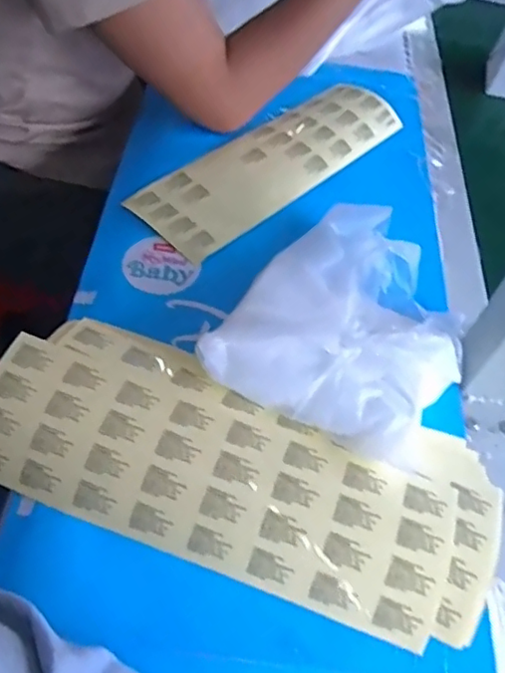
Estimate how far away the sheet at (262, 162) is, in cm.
56.1
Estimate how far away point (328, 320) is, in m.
0.394
